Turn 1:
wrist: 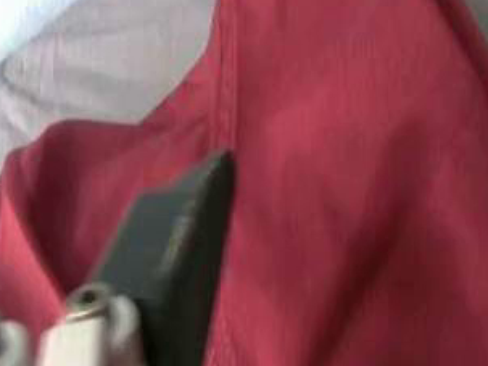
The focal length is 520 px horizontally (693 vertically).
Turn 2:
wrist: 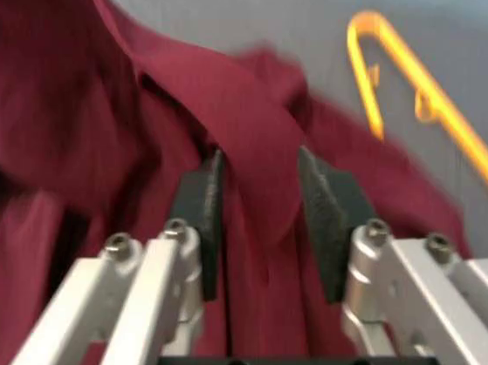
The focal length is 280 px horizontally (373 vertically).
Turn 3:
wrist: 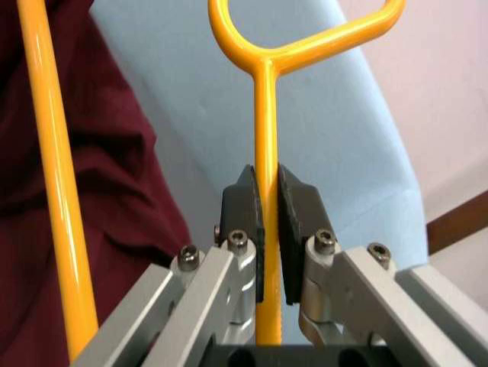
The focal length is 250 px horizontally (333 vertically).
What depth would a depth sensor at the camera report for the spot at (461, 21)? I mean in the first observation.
Roughly 7.1 inches.
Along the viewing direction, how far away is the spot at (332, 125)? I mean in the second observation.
Close to 10.7 inches.
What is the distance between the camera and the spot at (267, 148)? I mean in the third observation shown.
4.8 inches from the camera.
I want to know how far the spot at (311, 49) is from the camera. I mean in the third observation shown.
Its depth is about 5.1 inches.
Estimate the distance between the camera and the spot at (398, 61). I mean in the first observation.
7.0 inches or so.
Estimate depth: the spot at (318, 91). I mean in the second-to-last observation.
Its depth is about 12.0 inches.
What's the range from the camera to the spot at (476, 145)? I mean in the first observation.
The depth is 6.0 inches.
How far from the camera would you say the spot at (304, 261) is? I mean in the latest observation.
I'd say 3.5 inches.
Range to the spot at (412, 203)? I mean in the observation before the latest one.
Depth: 9.1 inches.
